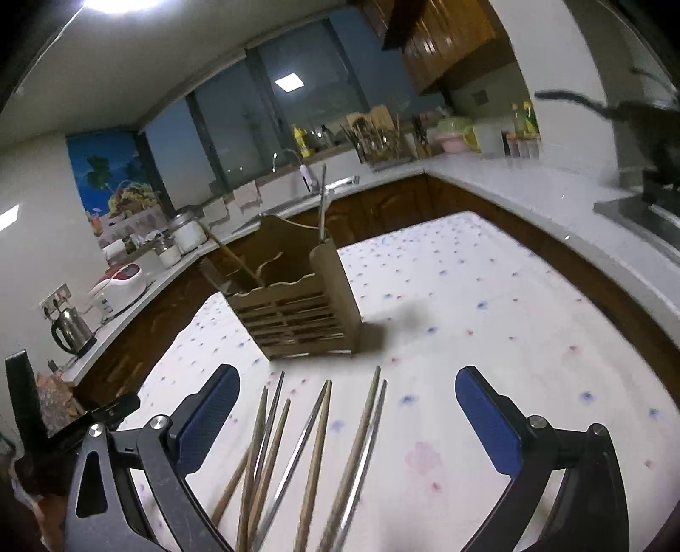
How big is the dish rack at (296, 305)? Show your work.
Actual span ≈ 18.8 cm
Edges: (260, 221), (310, 353)
Span in pixels = √((310 − 260)² + (353 − 221)²) = 141 px
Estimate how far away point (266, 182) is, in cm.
176.9
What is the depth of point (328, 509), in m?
0.161
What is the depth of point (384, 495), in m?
0.160
